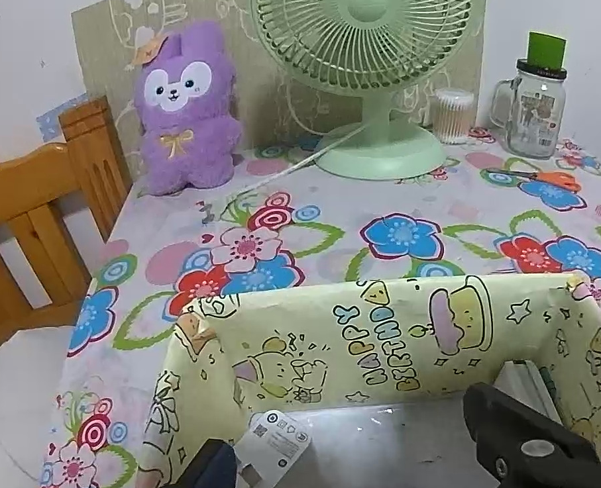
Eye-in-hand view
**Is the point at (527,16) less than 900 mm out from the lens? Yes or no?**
yes

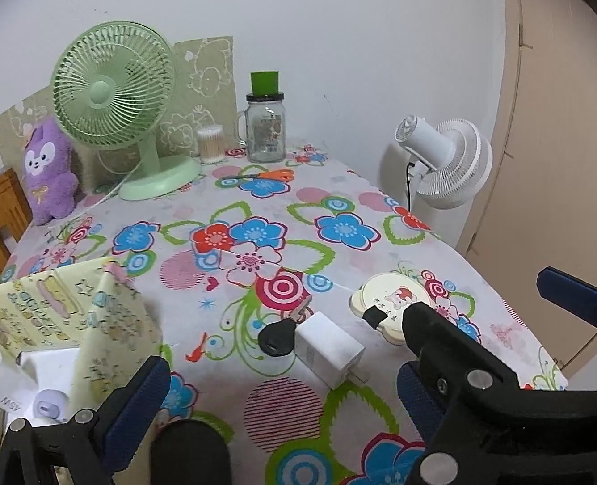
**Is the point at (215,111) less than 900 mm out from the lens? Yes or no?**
yes

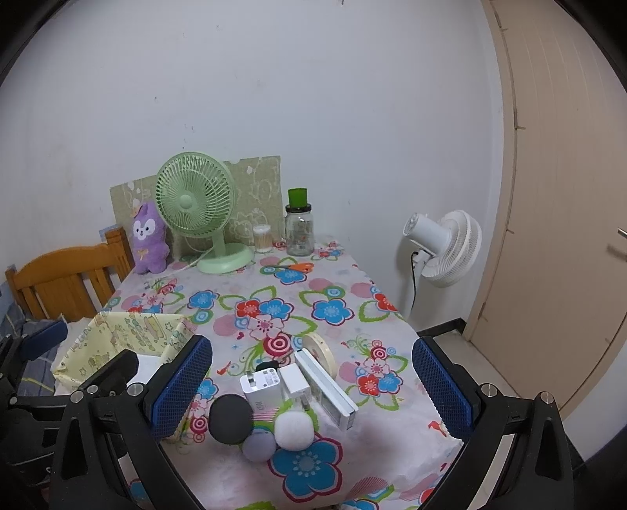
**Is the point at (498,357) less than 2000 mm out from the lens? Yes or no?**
yes

